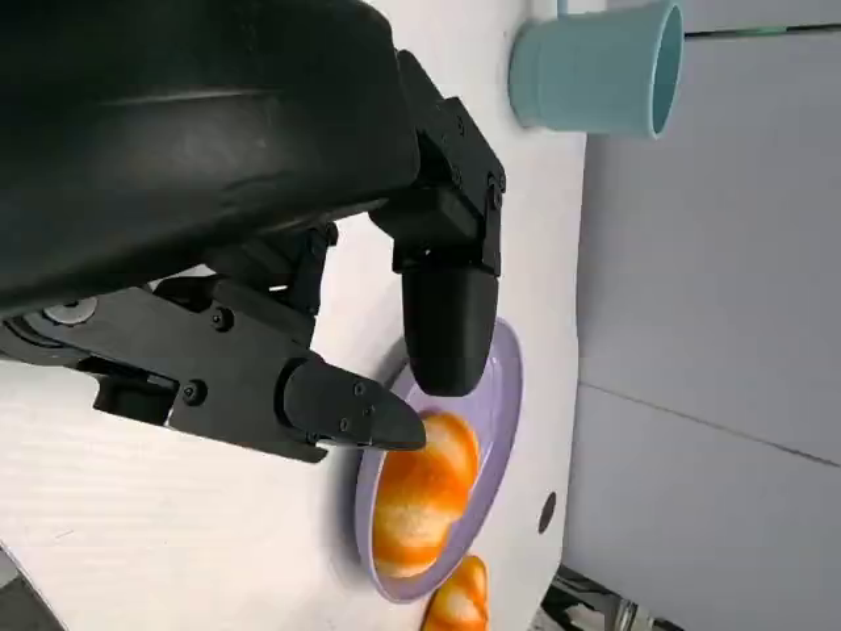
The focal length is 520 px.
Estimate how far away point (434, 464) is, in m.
0.284
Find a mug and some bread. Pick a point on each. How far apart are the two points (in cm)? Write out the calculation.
Mug: pixel (597, 72), depth ≈ 28.4 cm
Bread: pixel (427, 483), depth ≈ 27.9 cm
Difference in the image plane ≈ 24.4 cm
Depth difference = 28.4 - 27.9 = 0.5 cm
Distance = √(difference in the image plane² + depth difference²) = √(24.4² + 0.5²) = 24.4 cm
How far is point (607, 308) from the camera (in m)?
0.539
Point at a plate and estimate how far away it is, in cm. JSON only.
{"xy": [489, 408], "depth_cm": 39.6}
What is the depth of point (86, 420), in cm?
16.5
